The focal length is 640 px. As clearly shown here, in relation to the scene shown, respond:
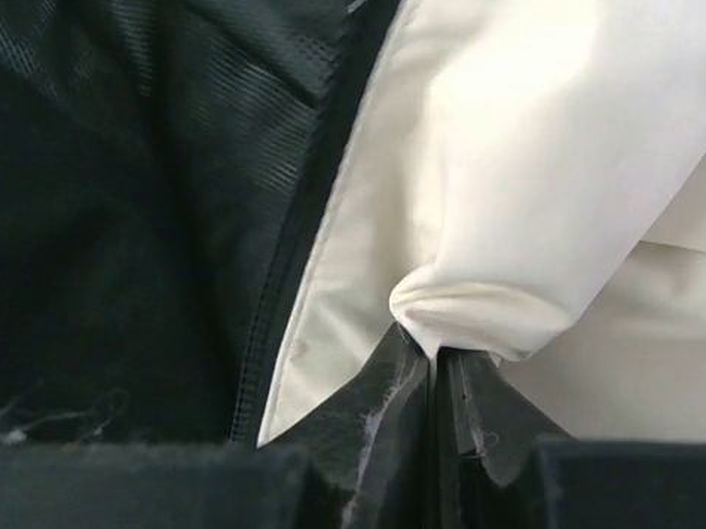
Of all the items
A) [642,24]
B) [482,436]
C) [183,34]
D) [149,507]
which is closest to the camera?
[149,507]

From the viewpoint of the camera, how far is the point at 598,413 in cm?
16.5

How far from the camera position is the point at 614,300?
0.550 ft

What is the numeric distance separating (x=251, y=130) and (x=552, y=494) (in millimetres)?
233

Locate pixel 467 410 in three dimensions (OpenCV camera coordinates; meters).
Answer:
(0.018, 0.023, 0.097)

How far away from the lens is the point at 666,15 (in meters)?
0.128

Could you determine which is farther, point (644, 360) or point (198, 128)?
point (198, 128)

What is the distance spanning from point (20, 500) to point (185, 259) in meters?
0.253

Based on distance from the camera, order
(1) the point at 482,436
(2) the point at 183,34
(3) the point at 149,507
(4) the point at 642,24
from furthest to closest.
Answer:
(2) the point at 183,34 → (4) the point at 642,24 → (1) the point at 482,436 → (3) the point at 149,507

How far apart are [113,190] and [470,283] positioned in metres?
0.192

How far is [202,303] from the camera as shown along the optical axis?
28.1cm

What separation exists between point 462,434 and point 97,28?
10.47 inches

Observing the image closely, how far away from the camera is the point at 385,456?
0.253 feet

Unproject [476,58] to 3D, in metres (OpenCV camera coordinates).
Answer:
(0.028, -0.046, 0.141)

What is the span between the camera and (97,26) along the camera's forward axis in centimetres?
28.7

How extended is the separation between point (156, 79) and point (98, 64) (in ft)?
0.093

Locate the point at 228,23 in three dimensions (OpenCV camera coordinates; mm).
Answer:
(-46, -91, 248)

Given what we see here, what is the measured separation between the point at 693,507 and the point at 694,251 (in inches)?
6.16

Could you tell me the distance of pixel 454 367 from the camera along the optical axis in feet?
0.383

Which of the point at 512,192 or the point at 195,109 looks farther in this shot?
the point at 195,109

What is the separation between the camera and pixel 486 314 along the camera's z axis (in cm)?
13.8

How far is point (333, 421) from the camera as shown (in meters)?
0.093

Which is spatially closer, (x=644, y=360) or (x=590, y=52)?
(x=590, y=52)
